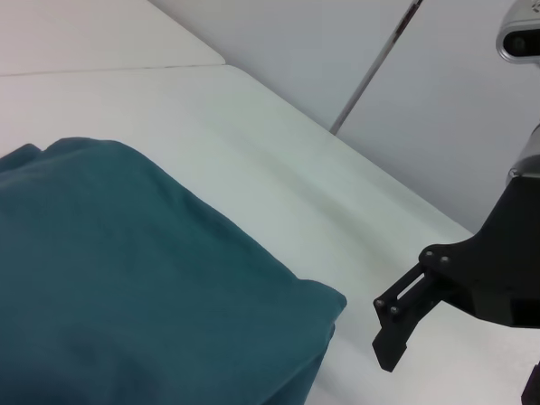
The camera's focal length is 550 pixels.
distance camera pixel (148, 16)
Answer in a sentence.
Pixel (148, 16) lies at roughly 802 mm from the camera.
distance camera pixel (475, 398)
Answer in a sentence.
Pixel (475, 398) lies at roughly 436 mm from the camera.
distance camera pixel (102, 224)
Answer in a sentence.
Pixel (102, 224) lies at roughly 365 mm from the camera.
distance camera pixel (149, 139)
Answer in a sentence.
Pixel (149, 139) lies at roughly 504 mm from the camera.
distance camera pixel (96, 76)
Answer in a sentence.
Pixel (96, 76) lies at roughly 554 mm from the camera.
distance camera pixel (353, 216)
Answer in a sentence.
Pixel (353, 216) lies at roughly 602 mm from the camera.
